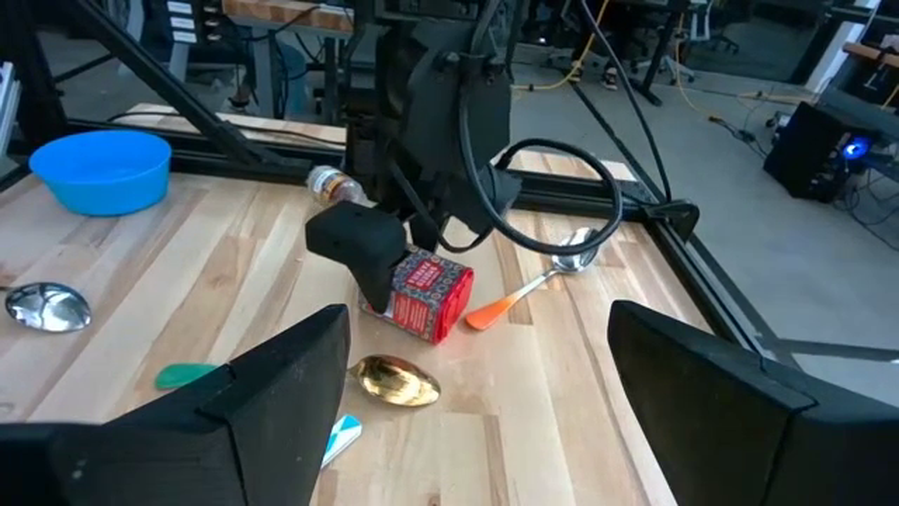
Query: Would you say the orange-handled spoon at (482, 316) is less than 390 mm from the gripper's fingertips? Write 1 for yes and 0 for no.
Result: 1
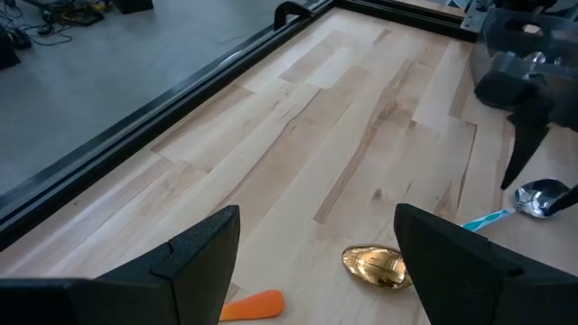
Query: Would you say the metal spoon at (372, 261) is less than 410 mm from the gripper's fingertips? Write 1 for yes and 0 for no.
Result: 1
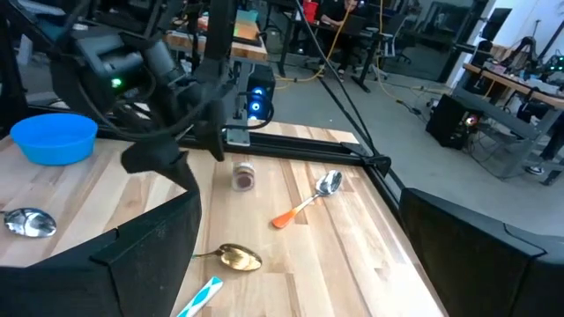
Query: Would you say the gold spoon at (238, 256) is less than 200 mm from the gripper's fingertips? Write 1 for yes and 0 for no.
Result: 0
